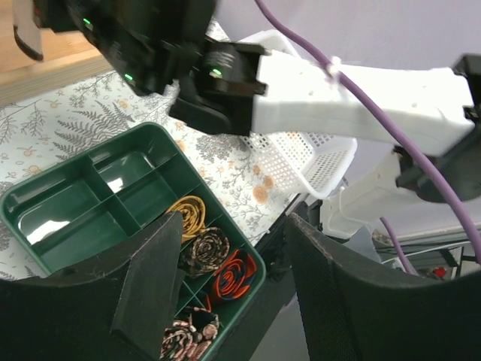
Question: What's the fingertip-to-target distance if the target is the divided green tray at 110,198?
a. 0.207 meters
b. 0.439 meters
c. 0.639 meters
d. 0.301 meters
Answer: d

